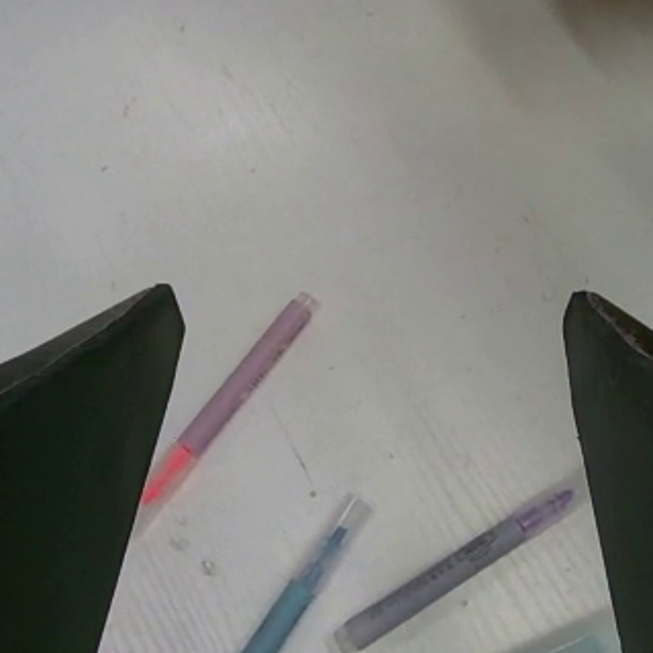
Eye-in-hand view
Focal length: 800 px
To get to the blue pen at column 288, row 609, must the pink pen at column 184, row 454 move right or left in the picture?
Right.
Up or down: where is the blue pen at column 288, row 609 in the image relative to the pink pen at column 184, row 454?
Down.
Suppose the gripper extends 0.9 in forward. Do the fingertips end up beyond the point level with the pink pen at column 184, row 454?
No.
